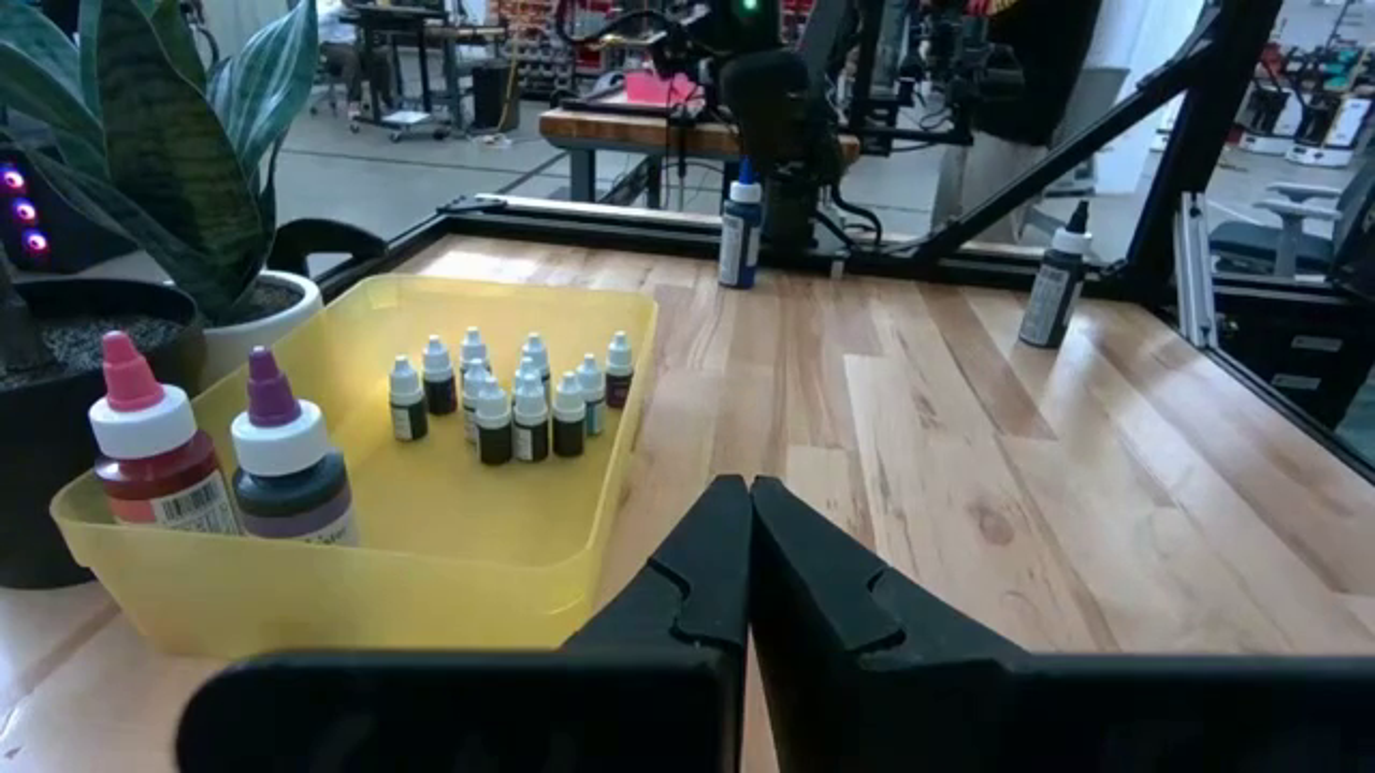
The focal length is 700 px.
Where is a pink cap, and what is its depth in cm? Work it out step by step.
Location: (132, 385)
Edges: (101, 341), (143, 409)
Size in the image = √((143 - 101)² + (409 - 341)²) = 80 px
Real size ≈ 2.5 cm
Distance from the camera = focal length · real size / size in the image = 700 · 2.5 / 80 = 21.9 cm
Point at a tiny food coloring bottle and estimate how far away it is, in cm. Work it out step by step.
Location: (409, 396)
Edges: (402, 355), (411, 438)
Size in the image = √((411 - 402)² + (438 - 355)²) = 83 px
Real size ≈ 4.8 cm
Distance from the camera = focal length · real size / size in the image = 700 · 4.8 / 83 = 40.5 cm
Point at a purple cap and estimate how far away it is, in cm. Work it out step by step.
Location: (273, 409)
Edges: (273, 357), (273, 426)
Size in the image = 426 - 357 = 69 px
Real size ≈ 2.2 cm
Distance from the camera = focal length · real size / size in the image = 700 · 2.2 / 69 = 22.3 cm
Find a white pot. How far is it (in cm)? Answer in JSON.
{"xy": [230, 342], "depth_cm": 34.1}
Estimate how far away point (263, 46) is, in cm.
42.6
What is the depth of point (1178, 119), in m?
0.65
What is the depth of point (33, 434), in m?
0.27
